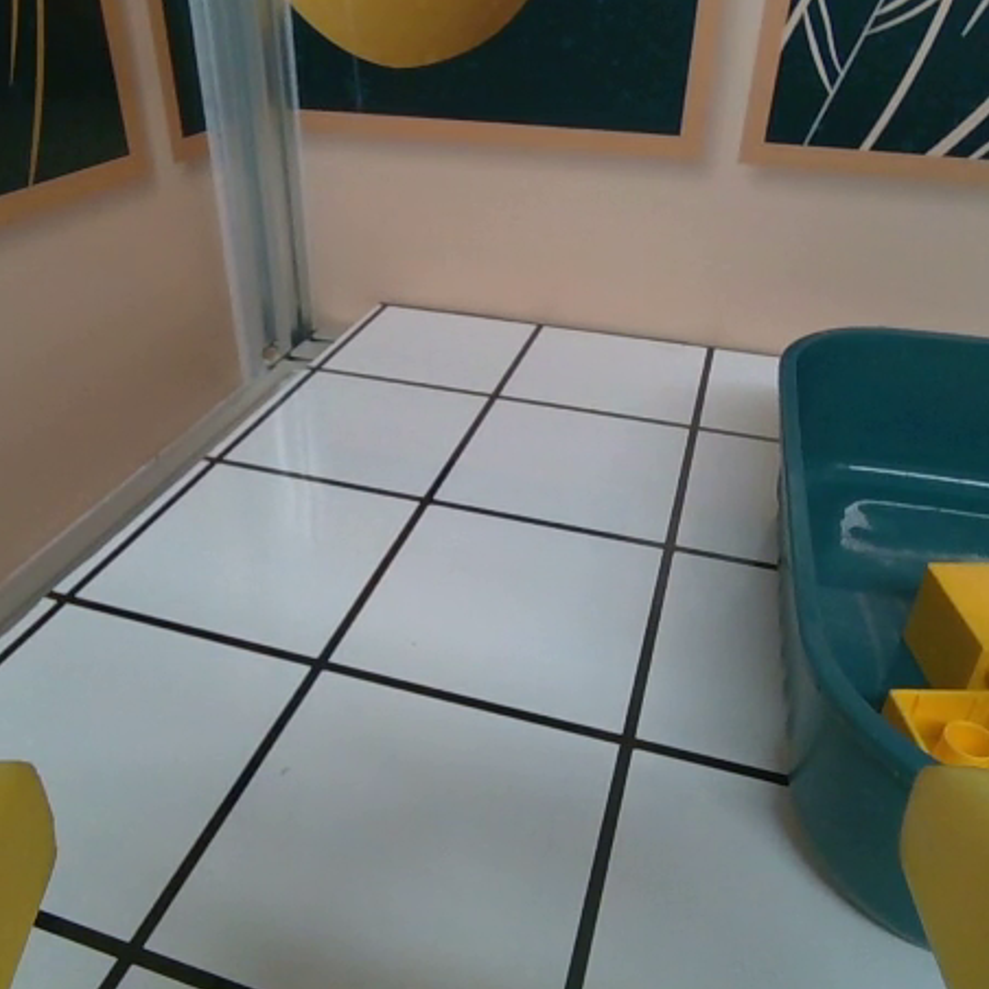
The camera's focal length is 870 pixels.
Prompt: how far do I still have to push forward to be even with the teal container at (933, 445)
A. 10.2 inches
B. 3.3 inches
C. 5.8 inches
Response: A. 10.2 inches

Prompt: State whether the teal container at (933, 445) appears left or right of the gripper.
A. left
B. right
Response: B. right

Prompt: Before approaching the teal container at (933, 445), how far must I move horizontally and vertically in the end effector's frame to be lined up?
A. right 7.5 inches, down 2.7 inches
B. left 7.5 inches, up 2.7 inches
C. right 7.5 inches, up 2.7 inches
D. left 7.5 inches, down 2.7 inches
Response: A. right 7.5 inches, down 2.7 inches

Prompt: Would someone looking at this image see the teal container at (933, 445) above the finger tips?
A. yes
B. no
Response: A. yes

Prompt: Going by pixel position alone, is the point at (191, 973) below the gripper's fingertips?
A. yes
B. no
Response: A. yes

